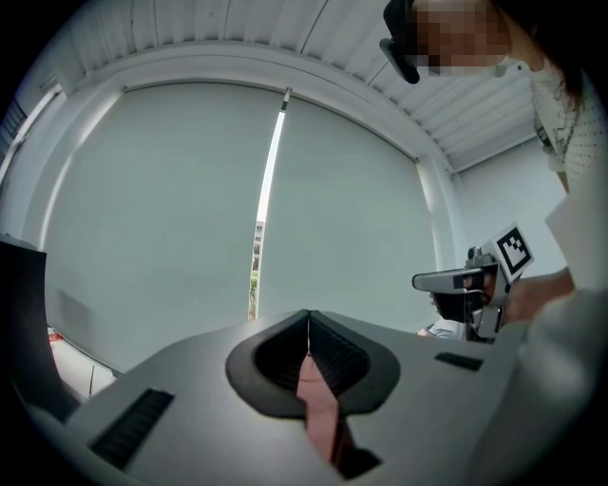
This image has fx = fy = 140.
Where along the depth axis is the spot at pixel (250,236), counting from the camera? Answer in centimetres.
63.7 cm
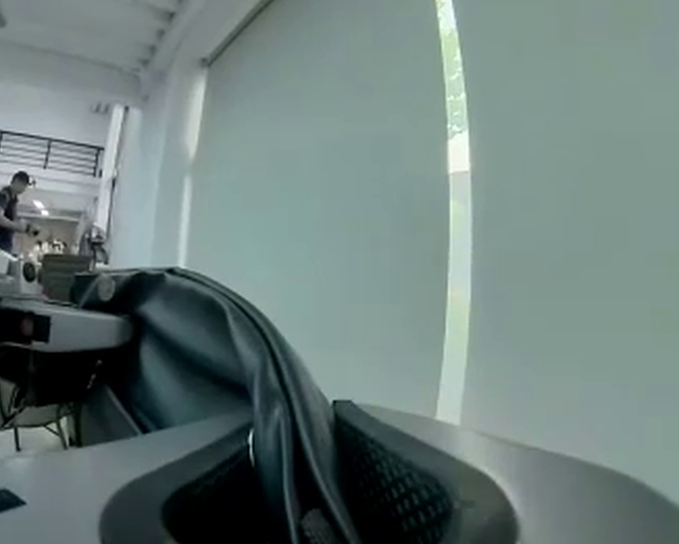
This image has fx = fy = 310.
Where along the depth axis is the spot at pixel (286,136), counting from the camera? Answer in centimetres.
113.3 cm
